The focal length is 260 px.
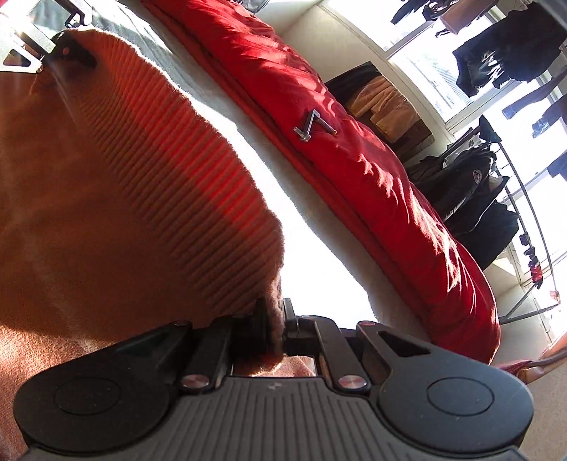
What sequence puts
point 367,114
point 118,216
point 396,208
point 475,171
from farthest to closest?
point 367,114 > point 475,171 > point 396,208 > point 118,216

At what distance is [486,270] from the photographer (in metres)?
1.841

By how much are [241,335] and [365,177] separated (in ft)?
1.531

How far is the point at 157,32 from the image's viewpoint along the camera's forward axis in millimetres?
473

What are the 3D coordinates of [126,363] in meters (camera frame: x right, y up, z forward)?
(-0.043, -0.036, 0.057)

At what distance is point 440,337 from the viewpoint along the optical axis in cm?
52.8

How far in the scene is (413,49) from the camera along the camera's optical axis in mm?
1626

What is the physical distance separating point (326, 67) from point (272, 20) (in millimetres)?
630

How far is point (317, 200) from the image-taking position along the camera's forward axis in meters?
0.491

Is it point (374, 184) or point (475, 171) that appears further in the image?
point (475, 171)

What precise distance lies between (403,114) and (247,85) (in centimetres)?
116.4

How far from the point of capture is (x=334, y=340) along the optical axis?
0.076 metres

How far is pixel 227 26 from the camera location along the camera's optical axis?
0.536 m

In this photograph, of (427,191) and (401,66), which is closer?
(427,191)

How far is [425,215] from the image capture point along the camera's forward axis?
60.1cm

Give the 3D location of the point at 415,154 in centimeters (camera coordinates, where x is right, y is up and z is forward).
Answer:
(84.0, 48.9, 150.8)

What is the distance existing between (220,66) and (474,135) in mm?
1452

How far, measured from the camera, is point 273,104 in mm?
523

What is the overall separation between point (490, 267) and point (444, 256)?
2.024 m

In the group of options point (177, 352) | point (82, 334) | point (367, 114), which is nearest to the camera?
point (177, 352)

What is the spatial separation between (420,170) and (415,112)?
0.388 m

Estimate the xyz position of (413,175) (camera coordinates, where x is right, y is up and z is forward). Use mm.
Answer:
(836, 363, 1550)

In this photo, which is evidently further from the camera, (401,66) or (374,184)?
(401,66)
